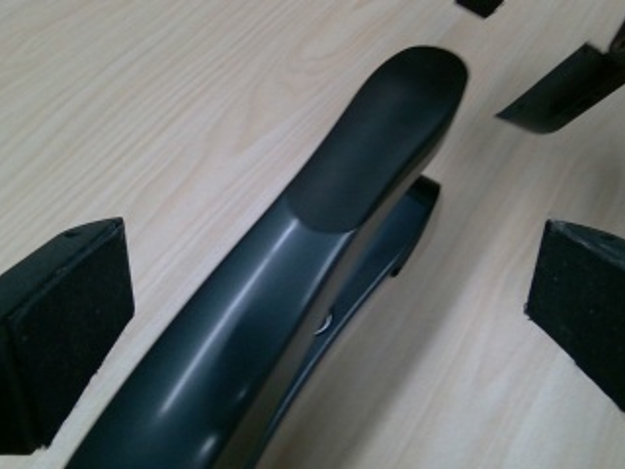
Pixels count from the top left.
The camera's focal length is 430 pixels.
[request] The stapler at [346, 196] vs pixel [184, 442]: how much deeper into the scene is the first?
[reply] 1.0 inches
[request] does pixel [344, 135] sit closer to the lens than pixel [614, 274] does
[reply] No
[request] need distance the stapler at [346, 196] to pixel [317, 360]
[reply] 3.3 inches
